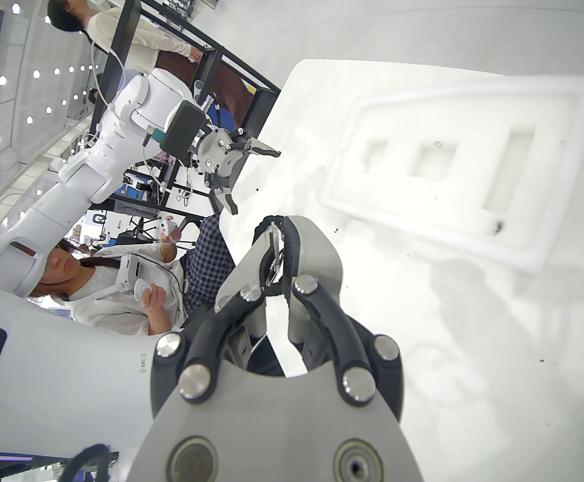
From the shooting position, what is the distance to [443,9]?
2.768ft

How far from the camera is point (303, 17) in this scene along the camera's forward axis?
170.6 centimetres

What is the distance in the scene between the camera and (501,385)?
20.2 cm

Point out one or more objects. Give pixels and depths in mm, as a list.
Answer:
- key (274, 248): 117 mm
- smooth white casing (69, 365): 325 mm

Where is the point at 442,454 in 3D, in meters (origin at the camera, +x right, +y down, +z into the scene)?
(0.187, 0.265, 0.222)

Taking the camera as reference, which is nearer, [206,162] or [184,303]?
[206,162]

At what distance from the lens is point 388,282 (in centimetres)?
32.1

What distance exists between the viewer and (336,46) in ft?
4.402

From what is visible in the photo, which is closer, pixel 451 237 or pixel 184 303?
pixel 451 237

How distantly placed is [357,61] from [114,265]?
101.1 centimetres

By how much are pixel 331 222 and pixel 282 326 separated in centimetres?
24.8

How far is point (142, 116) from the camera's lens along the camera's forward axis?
0.354 m

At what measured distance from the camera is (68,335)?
35.6 cm

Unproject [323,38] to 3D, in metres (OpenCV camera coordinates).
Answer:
(0.269, -1.342, 1.454)

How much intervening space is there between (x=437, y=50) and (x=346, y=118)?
85.0 centimetres

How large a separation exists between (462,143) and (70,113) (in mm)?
6792

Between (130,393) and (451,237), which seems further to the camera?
(130,393)

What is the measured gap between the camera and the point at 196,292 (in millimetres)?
848
